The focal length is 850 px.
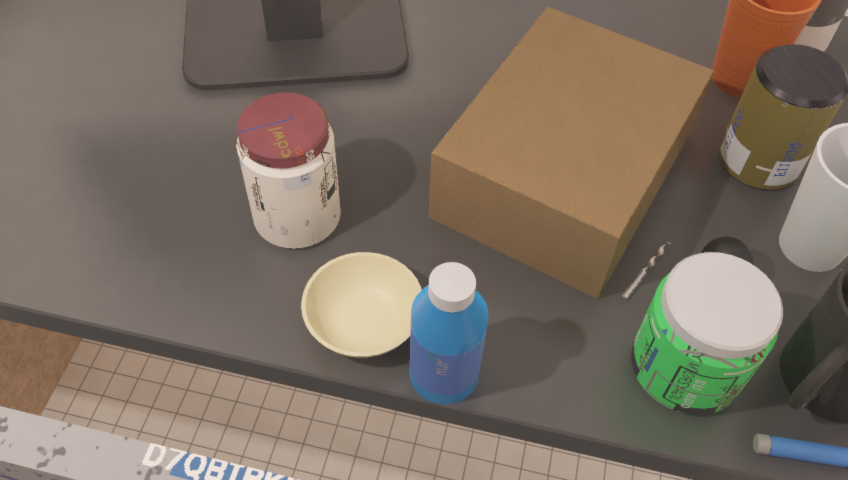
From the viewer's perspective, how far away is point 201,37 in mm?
845

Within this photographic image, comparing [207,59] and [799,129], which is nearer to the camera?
[799,129]

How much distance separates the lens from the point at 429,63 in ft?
2.771

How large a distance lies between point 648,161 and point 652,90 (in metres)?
0.080

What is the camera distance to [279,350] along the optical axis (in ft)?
2.140

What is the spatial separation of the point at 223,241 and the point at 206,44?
0.777 ft

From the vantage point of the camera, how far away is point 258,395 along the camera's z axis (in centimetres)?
141.3

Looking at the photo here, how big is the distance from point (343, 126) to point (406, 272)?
194mm

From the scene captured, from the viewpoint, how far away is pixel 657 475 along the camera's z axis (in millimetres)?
1348

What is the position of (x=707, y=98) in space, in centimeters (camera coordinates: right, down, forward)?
(27.5, -13.7, 82.5)

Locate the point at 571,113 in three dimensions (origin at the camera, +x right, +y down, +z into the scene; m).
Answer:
(0.120, -0.103, 0.691)

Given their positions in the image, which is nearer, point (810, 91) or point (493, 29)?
point (810, 91)

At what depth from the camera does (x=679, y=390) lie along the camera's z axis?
60.1 cm

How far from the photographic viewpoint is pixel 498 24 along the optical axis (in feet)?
2.893

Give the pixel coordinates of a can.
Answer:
(782, 115)

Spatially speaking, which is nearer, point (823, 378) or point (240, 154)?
point (823, 378)

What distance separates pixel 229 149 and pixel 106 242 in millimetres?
137

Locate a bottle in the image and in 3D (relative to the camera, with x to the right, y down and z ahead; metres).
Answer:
(447, 335), at (0.015, 0.062, 0.555)

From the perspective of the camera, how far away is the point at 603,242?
63.1 cm
